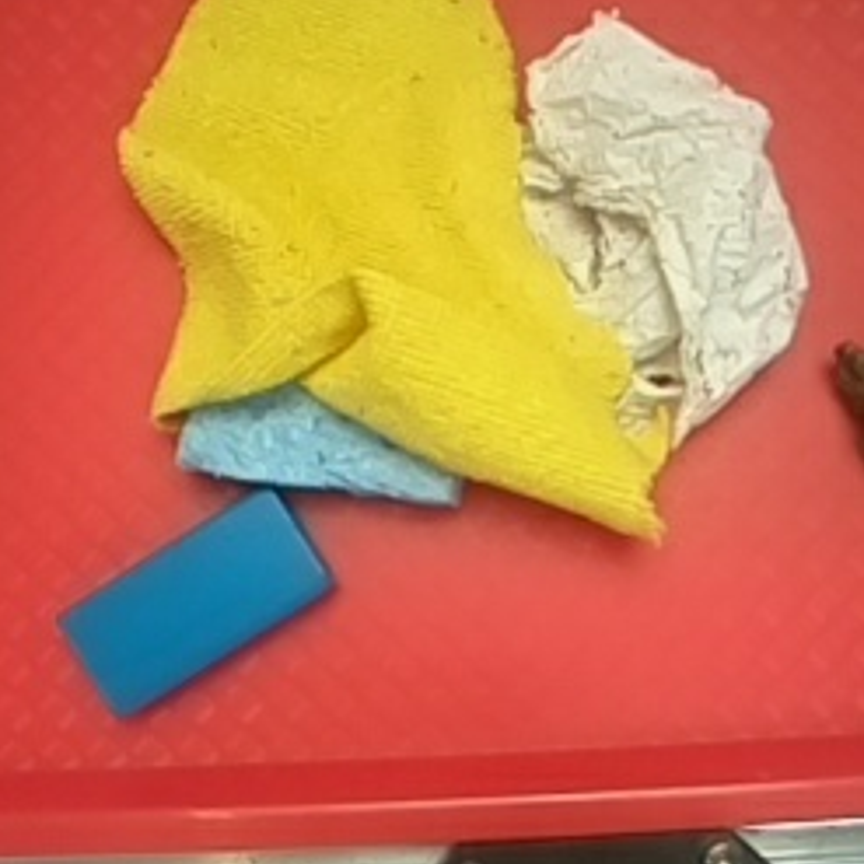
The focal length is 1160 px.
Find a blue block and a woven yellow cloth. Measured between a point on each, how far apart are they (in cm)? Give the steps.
Blue block: at (243, 571), depth ≈ 27.6 cm
Woven yellow cloth: at (320, 145), depth ≈ 28.9 cm
Offset in the image plane ≈ 10.8 cm
Depth offset = 28.9 - 27.6 = 1.3 cm
Total distance = sqrt(offset in the image plane^2 + depth offset^2) = sqrt(10.8^2 + 1.3^2) = 10.9 cm
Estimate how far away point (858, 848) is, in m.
0.287
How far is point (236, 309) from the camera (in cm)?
26.8
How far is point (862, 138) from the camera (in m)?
0.298
